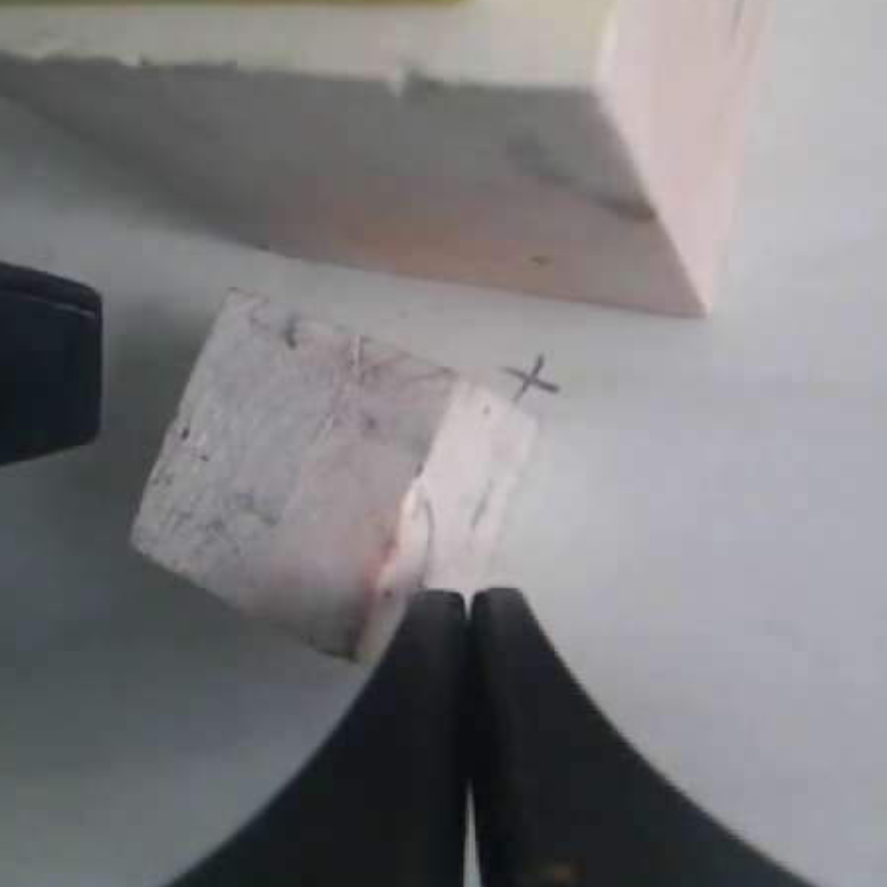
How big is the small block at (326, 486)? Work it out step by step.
Physical span ≈ 5.3 cm
Opposite edges: (172, 426), (491, 551)
Span in pixels = √((491 − 172)² + (551 − 426)²) = 343 px
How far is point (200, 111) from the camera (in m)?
0.108
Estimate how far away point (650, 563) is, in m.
0.150
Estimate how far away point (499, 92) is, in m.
0.084
